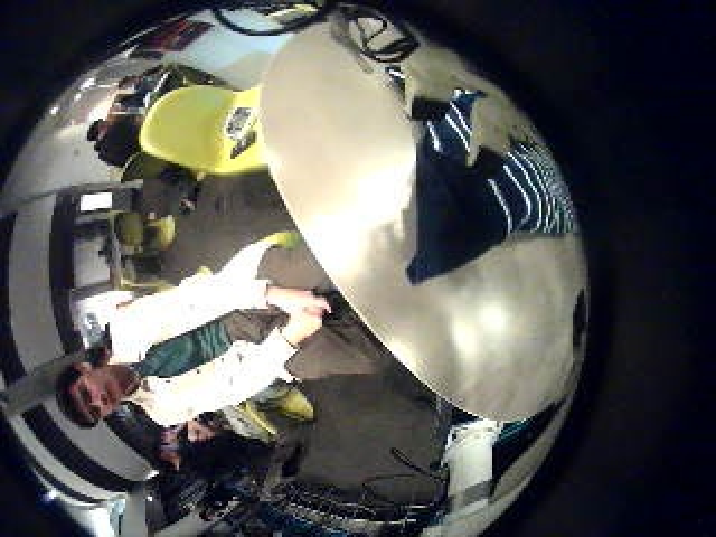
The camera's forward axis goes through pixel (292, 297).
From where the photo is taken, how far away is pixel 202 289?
47.3 cm

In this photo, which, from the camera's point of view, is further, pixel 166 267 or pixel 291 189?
pixel 166 267

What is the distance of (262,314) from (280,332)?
99mm

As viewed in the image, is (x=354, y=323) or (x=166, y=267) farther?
(x=166, y=267)

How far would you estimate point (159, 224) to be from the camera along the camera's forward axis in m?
1.812

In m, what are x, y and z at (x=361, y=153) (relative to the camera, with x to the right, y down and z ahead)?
(0.072, -0.149, 0.129)

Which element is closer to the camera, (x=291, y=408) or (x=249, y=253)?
(x=249, y=253)

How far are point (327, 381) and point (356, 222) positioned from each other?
1243 millimetres

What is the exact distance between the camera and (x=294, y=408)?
48.05 inches

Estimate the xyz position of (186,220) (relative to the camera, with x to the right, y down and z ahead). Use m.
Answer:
(-1.220, -0.905, 1.649)

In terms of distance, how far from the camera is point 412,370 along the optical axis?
0.499 feet

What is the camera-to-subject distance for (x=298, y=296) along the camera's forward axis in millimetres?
442

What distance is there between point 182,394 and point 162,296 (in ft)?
1.054

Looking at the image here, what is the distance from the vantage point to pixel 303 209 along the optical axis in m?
0.179

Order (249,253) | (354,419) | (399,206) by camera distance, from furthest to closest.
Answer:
(354,419), (249,253), (399,206)

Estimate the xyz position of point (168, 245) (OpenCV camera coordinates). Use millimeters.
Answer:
(-1763, -761, 2014)

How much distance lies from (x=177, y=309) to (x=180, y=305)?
1.6cm

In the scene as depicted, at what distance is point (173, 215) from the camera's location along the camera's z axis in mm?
1822

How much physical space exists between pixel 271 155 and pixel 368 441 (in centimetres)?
182.1

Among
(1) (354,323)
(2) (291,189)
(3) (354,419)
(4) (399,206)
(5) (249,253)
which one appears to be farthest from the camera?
(3) (354,419)

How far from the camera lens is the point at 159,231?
1817mm

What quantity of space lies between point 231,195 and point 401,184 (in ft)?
4.784

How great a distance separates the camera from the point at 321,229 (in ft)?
0.575
